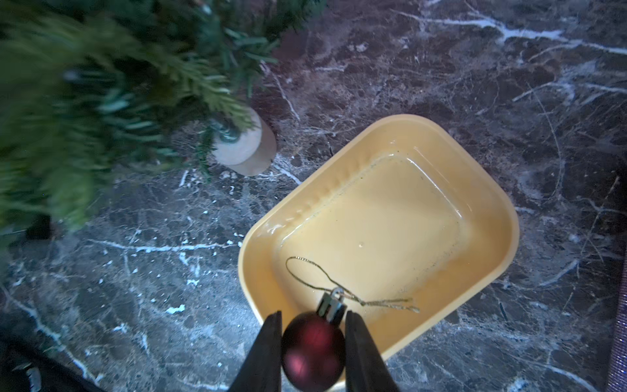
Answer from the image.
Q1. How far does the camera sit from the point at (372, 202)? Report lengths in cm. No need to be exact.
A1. I'd say 27 cm.

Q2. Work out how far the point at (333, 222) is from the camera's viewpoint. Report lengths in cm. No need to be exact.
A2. Depth: 28 cm.

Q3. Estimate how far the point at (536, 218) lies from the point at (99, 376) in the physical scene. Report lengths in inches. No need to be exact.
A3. About 24 in.

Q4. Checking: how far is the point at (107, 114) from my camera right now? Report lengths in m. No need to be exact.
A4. I'd say 0.09 m.

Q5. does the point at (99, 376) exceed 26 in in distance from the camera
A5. no

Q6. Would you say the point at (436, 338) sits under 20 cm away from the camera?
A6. no

